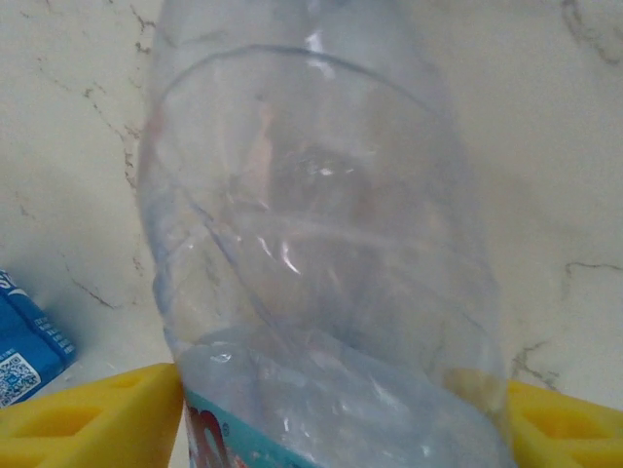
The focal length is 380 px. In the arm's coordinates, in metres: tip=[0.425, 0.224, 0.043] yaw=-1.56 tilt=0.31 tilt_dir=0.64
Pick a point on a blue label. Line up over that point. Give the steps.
Blue label: pixel (224, 443)
Going straight down, the gripper lands at: (313, 385)
Offset right in the image ≈ -0.013 m
Offset up in the image ≈ -0.001 m
Image right, in the arm's axes = (cos(yaw), sin(yaw)) = (cos(-1.56), sin(-1.56)) = (0.011, -1.000)
Image up, in the arm's axes = (-sin(yaw), cos(yaw)) = (1.000, 0.011)
Move = offset right * image right + offset up * image up = -0.013 * (0.011, -1.000) + (-0.001) * (1.000, 0.011) = (-0.001, 0.013) m
Goal = tip + move = (0.425, 0.224) + (-0.001, 0.013) = (0.424, 0.237) m
Length of the move = sqrt((-0.001)^2 + 0.013^2) = 0.013 m
Lined up before the move (within 0.02 m)? 0.013 < 0.02, so yes
